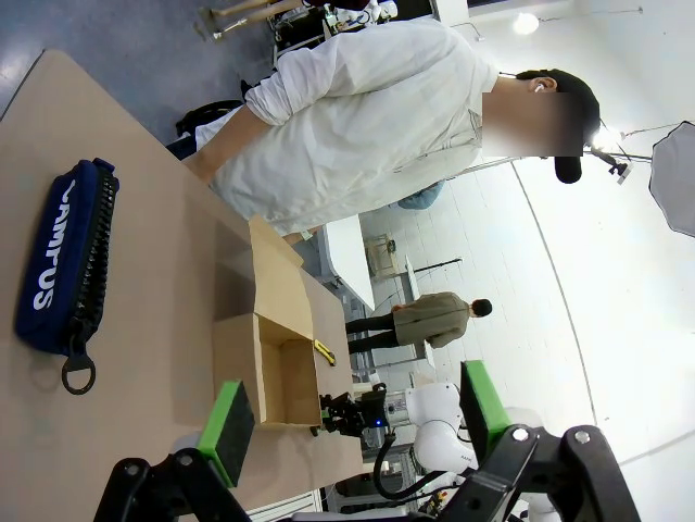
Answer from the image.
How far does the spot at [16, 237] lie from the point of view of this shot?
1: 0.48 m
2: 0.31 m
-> 2: 0.31 m
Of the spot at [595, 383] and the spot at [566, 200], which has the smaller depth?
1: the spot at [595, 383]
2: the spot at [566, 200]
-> 1: the spot at [595, 383]
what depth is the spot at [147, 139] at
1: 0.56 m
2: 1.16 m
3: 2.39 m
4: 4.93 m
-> 1: 0.56 m
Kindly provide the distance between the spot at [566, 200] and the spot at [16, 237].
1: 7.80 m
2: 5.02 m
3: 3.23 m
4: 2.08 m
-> 2: 5.02 m
